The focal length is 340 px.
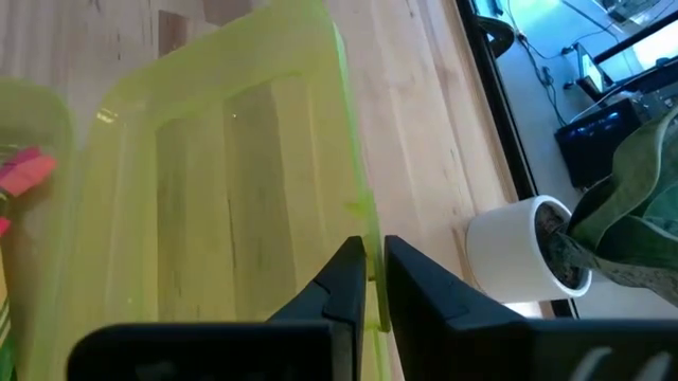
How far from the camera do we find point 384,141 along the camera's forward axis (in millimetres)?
351

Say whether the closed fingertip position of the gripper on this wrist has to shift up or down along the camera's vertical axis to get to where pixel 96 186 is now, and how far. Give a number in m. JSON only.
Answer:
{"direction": "up", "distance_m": 0.022}

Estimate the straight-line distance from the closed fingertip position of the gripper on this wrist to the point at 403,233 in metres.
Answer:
0.218

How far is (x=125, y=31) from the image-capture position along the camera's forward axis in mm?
244

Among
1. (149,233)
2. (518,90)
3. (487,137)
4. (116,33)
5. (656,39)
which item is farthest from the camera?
(656,39)

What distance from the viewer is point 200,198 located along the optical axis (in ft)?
0.746

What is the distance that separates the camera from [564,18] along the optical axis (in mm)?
3805

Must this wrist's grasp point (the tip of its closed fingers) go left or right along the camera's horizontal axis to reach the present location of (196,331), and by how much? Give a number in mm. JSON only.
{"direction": "left", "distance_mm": 26}

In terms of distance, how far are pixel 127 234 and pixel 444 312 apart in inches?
8.25

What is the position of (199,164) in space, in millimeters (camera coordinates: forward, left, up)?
(227, 97, 18)

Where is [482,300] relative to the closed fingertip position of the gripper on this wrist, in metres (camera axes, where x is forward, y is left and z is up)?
(-0.044, -0.015, -0.002)

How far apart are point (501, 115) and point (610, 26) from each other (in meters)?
4.565

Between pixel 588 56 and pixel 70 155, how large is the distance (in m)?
4.484

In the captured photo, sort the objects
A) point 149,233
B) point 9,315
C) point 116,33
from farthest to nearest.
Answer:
point 116,33 → point 149,233 → point 9,315

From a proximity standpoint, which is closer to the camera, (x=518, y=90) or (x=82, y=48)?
(x=82, y=48)

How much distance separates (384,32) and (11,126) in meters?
0.360

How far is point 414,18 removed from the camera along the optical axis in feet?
1.524

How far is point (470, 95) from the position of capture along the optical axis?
1.554 ft

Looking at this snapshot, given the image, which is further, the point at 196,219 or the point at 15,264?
the point at 196,219

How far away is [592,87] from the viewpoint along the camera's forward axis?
3349 mm

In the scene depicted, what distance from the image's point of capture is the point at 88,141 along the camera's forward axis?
0.208m

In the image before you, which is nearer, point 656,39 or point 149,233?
point 149,233

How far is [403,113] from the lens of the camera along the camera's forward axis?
38.3cm

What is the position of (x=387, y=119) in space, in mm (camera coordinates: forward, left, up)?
(365, -43, 77)

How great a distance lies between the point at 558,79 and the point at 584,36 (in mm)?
1190

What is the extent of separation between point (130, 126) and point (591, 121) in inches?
127.87

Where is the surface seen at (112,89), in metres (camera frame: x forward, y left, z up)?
(0.226, 0.155, 0.068)
